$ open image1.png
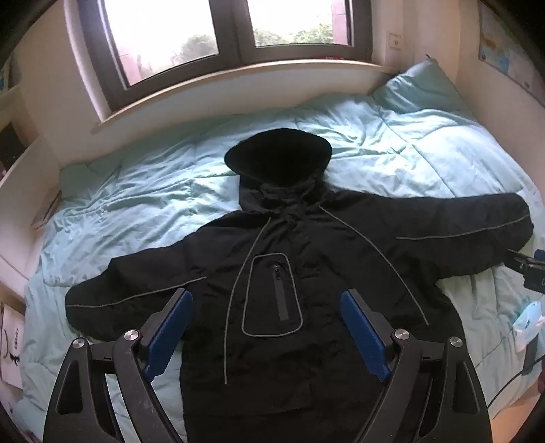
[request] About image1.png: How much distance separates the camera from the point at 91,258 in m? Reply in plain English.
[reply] Measured from the camera, the point at 91,258 is 0.499 metres away.
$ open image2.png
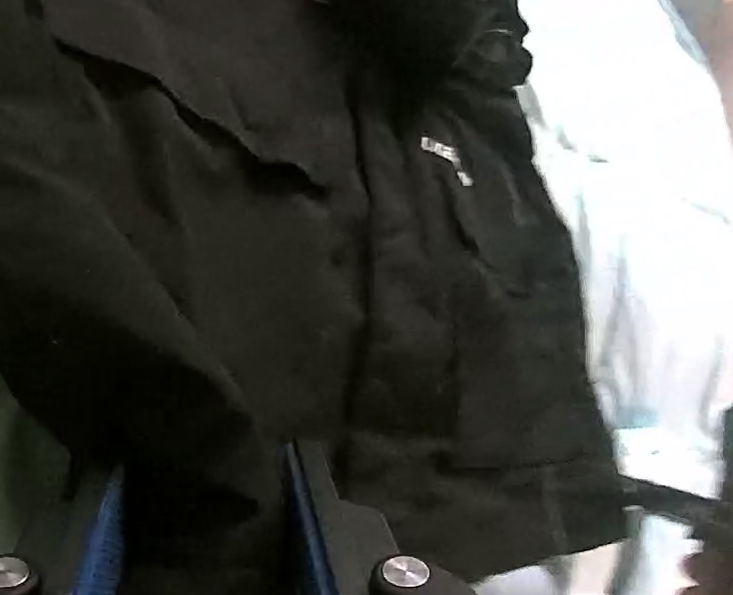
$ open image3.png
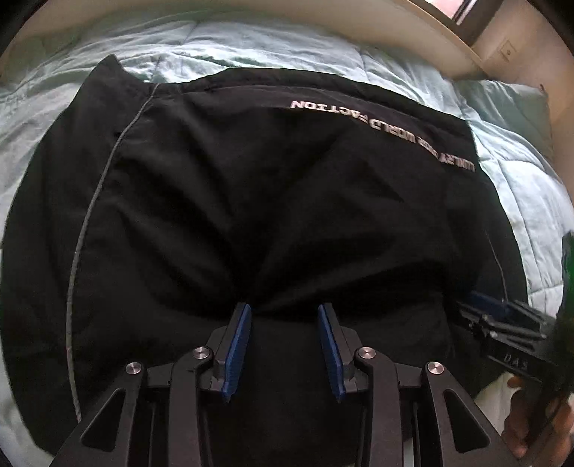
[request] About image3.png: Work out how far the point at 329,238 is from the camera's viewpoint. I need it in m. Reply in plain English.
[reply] The range from the camera to the point at 329,238 is 0.126 metres.
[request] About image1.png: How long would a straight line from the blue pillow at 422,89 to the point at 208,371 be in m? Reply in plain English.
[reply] The real-world distance between the blue pillow at 422,89 and the point at 208,371 is approximately 1.056 metres.
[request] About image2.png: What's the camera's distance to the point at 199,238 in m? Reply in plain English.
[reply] Judging by eye, the point at 199,238 is 0.213 metres from the camera.
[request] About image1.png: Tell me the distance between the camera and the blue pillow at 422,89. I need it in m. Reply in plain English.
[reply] Judging by eye, the blue pillow at 422,89 is 0.502 metres from the camera.
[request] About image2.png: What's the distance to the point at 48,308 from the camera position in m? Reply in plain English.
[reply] From where the picture was taken, the point at 48,308 is about 0.110 metres away.
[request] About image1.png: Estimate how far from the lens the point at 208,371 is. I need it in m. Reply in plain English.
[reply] The point at 208,371 is at a depth of 0.277 metres.
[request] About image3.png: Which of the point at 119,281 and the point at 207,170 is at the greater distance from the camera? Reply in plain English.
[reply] Ranking the point at 119,281 and the point at 207,170 by depth, the farther comes out as the point at 207,170.
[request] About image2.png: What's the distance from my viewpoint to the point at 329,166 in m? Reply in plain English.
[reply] The distance between the lens and the point at 329,166 is 0.295 metres.
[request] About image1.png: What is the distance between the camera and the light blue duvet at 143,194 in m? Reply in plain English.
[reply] Seen from the camera, the light blue duvet at 143,194 lies at a depth of 0.599 metres.
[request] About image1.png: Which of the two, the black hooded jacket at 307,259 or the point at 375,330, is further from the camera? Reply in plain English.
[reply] Of the black hooded jacket at 307,259 and the point at 375,330, the camera is farther from the black hooded jacket at 307,259.
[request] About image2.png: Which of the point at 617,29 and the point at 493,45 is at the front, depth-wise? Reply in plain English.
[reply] In the comparison between the point at 617,29 and the point at 493,45, the closer to the camera is the point at 493,45.
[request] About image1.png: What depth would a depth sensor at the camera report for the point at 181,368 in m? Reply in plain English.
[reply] Seen from the camera, the point at 181,368 lies at a depth of 0.278 metres.
